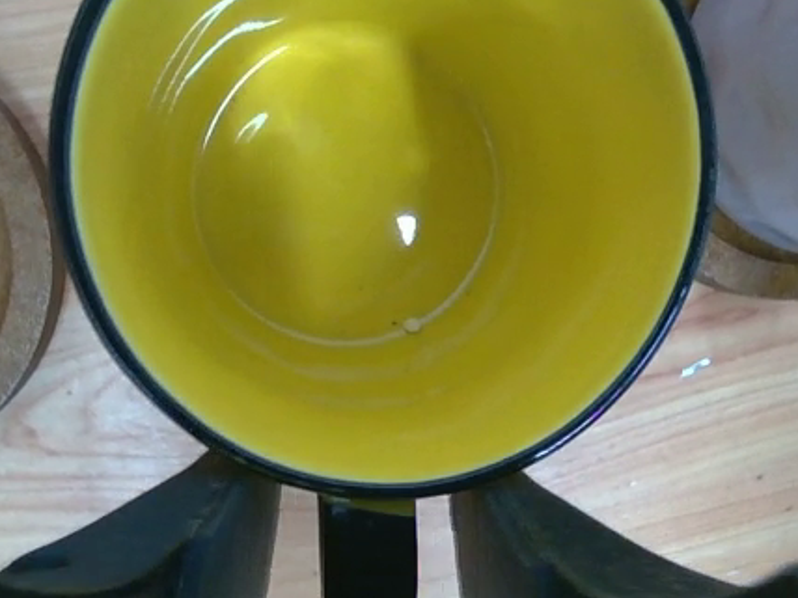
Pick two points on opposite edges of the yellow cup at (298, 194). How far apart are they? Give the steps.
Real size: about 8.6 cm
Opposite edges: (56, 194), (713, 194)
Apparent size = 713 - 56 = 657 px
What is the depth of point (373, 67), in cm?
14.8
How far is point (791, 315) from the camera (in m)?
0.21
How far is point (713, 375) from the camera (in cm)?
20.6
